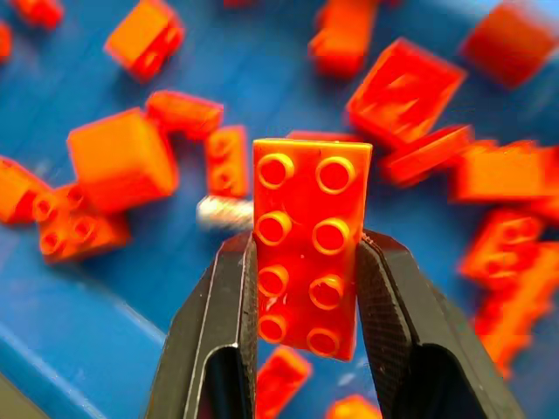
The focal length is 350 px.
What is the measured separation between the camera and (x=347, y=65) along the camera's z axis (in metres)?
0.161

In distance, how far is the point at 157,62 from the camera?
17.8 cm

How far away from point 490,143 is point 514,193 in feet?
0.083

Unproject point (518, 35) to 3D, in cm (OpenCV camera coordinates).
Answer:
(10.0, -7.2, 14.0)

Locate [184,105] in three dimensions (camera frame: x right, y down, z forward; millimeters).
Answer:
(-43, -50, 164)

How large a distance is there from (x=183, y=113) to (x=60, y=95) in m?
0.081

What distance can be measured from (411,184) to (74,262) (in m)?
0.167

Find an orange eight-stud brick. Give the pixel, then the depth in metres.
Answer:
(310, 244), 0.094 metres

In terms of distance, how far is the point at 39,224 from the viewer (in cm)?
15.9

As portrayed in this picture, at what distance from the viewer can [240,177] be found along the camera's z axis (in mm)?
161

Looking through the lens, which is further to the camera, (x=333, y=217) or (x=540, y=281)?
(x=540, y=281)

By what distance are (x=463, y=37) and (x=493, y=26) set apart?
15 millimetres

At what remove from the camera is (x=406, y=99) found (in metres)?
0.146

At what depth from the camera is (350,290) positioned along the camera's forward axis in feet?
0.307

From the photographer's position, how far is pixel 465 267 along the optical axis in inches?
5.85

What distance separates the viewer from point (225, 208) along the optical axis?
15.6 centimetres

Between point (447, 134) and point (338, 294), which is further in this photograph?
point (447, 134)
